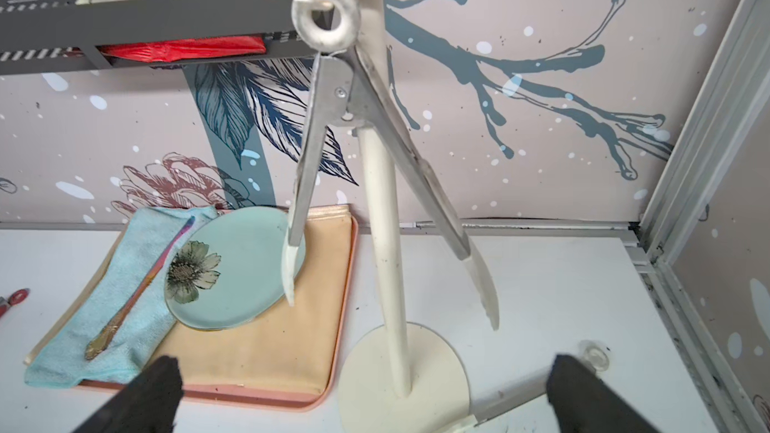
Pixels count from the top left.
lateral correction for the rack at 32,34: left
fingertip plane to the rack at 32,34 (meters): 0.249
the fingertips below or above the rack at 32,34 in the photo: below
